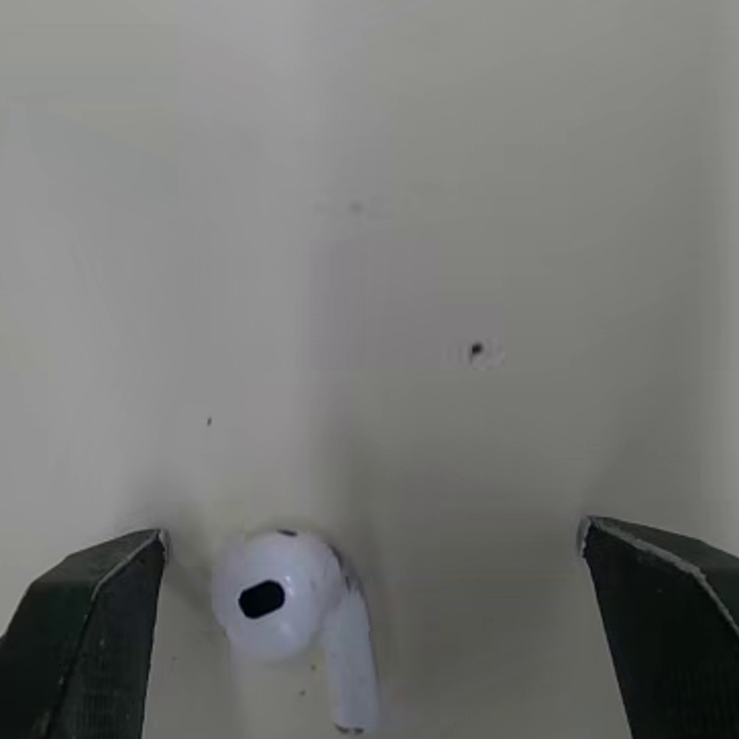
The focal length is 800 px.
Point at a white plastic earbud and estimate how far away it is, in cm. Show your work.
Location: (283, 589)
Opposite edges: (226, 552), (374, 667)
Size in the image = √((374 - 226)² + (667 - 552)²) = 187 px
Real size ≈ 2.4 cm
Distance from the camera = focal length · real size / size in the image = 800 · 2.4 / 187 = 10.3 cm
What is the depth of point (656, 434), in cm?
9.8
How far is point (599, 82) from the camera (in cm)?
8.9
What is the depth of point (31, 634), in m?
0.070
